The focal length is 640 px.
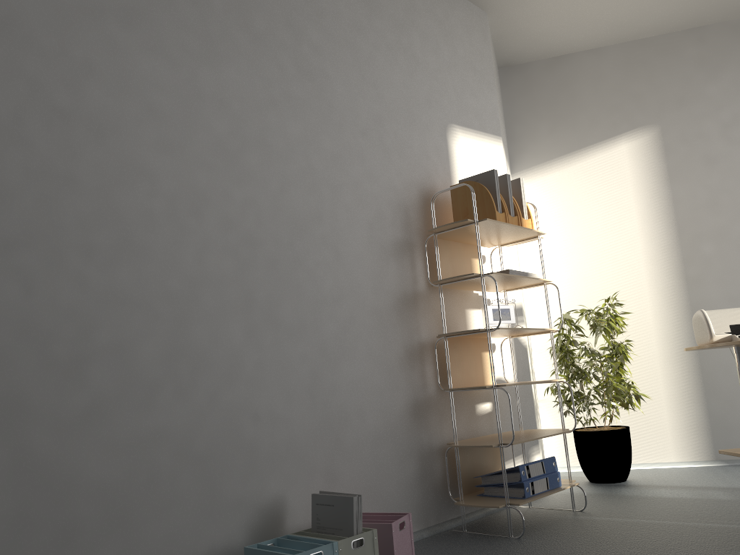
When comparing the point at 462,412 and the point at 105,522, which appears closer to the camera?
the point at 105,522

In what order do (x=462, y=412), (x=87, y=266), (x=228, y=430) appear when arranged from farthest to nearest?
1. (x=462, y=412)
2. (x=228, y=430)
3. (x=87, y=266)

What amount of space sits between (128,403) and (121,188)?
2.26 feet

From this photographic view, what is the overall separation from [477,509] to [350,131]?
1934 mm

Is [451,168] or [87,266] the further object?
[451,168]

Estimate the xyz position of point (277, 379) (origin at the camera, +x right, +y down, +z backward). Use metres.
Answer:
(-0.35, 0.38, -2.40)

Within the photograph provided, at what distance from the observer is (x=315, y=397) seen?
8.28 feet

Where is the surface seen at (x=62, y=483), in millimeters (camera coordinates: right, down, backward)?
(-862, 578, -1796)

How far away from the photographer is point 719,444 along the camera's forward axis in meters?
4.13

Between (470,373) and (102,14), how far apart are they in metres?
2.22

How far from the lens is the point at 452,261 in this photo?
3.26m

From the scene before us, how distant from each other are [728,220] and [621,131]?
0.94 metres

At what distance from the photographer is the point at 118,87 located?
214 centimetres

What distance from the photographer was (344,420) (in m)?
2.62

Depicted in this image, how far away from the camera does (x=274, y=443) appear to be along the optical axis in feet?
7.70

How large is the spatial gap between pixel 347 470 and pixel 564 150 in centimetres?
310

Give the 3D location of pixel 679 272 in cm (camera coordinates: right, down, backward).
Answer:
(210, -3, -434)

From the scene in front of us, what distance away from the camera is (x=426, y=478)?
2.93 meters

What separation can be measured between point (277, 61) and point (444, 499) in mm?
2102

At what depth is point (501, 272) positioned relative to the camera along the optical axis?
3.09m

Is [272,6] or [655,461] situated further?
[655,461]

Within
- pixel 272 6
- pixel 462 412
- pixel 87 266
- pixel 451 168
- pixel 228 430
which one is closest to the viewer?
pixel 87 266

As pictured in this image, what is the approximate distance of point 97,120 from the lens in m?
2.06
